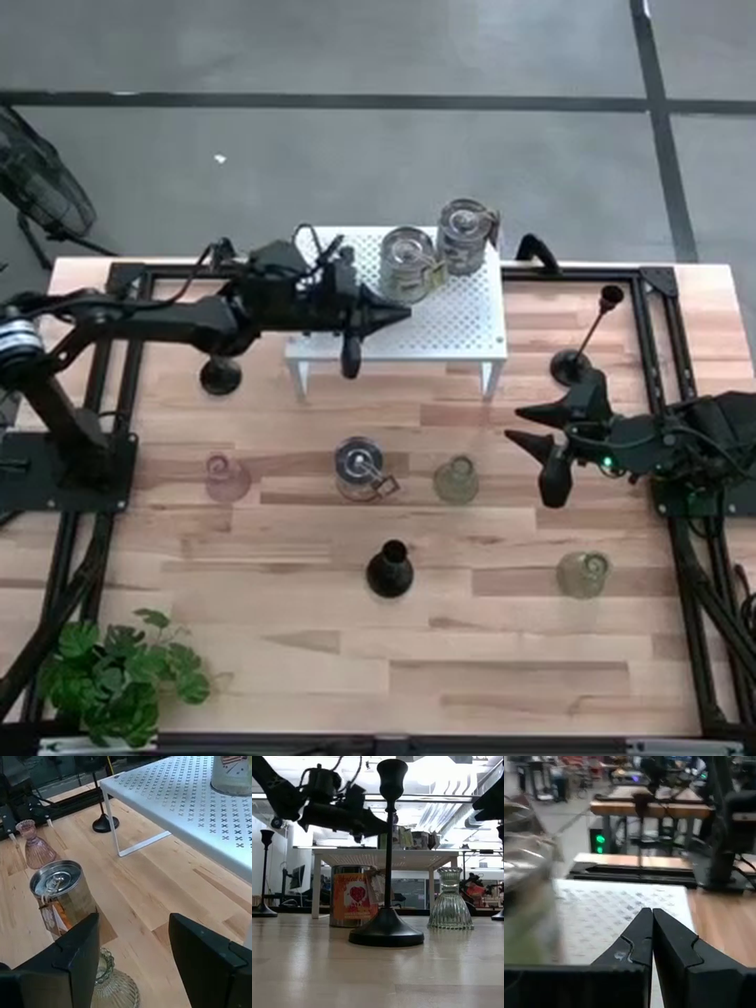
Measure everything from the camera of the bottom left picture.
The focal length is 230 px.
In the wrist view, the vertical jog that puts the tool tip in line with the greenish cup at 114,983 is 125 millimeters down.
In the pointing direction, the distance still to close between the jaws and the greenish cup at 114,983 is 87 millimeters.
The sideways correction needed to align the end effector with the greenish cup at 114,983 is 14 millimeters left.
